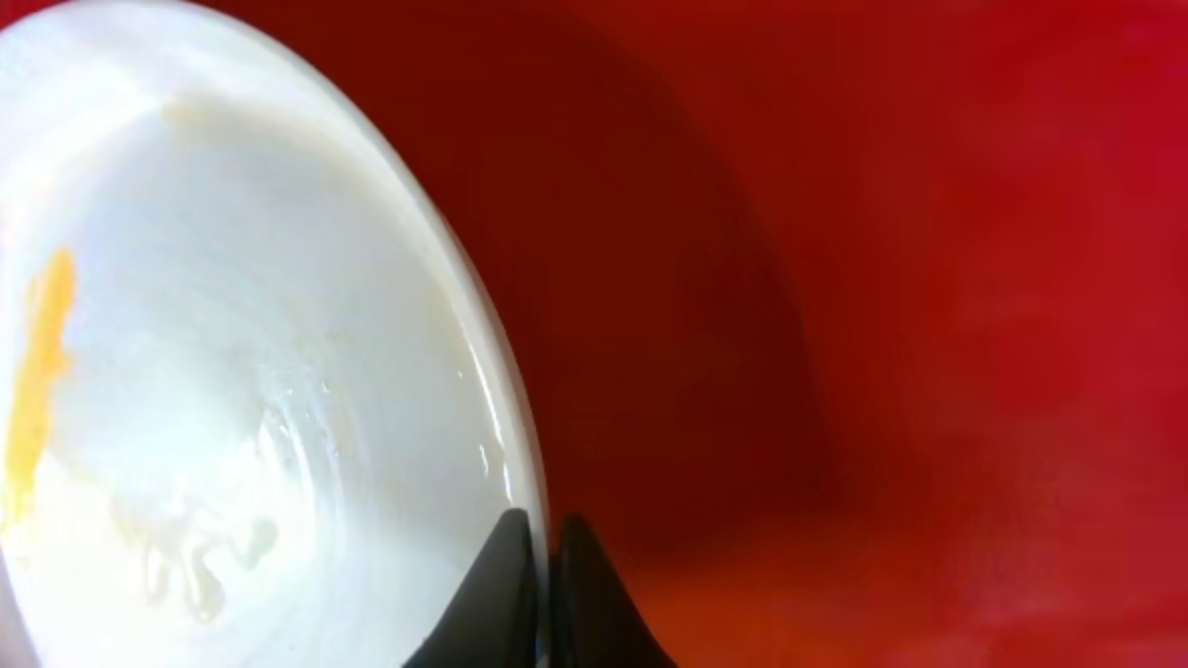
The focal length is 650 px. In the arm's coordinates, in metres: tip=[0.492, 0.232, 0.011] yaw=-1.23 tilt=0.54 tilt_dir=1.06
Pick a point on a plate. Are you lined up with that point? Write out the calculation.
Plate: at (209, 349)
Going straight down, the gripper lands at: (573, 511)
Gap right in the image ~ -0.071 m
Gap up in the image ~ 0.025 m
Image right, in the arm's axes = (cos(yaw), sin(yaw)) = (cos(-1.23), sin(-1.23)) = (0.334, -0.942)
Image up, in the arm's axes = (-sin(yaw), cos(yaw)) = (0.942, 0.334)
Move = gap right * image right + gap up * image up = -0.071 * (0.334, -0.942) + 0.025 * (0.942, 0.334) = (0.000, 0.075) m
New position = tip + move = (0.492, 0.232) + (0.000, 0.075) = (0.492, 0.307) m
Distance to move = sqrt(0.000**2 + 0.075**2) = 0.075 m
Lined up (within 0.02 m)? 0.075 >= 0.02, so no
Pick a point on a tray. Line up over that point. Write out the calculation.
Tray: at (909, 249)
Going straight down, the gripper lands at: (573, 511)
Gap right in the image ~ 0.048 m
Gap up in the image ~ 0.043 m
Image right, in the arm's axes = (cos(yaw), sin(yaw)) = (cos(-1.23), sin(-1.23)) = (0.334, -0.942)
Image up, in the arm's axes = (-sin(yaw), cos(yaw)) = (0.942, 0.334)
Move = gap right * image right + gap up * image up = 0.048 * (0.334, -0.942) + 0.043 * (0.942, 0.334) = (0.057, -0.031) m
New position = tip + move = (0.492, 0.232) + (0.057, -0.031) = (0.549, 0.201) m
Distance to move = sqrt(0.057**2 + (-0.031)**2) = 0.065 m
Already lined up (within 0.02 m)? 0.065 >= 0.02, so no
